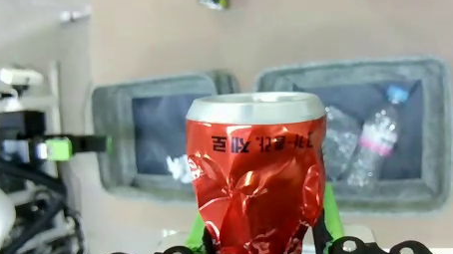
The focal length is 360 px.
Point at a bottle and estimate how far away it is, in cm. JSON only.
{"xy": [380, 131], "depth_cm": 50.4}
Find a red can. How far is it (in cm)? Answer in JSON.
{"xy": [253, 150], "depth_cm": 11.1}
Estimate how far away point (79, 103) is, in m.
2.028
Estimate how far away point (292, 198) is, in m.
0.117
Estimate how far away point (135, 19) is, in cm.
72.1
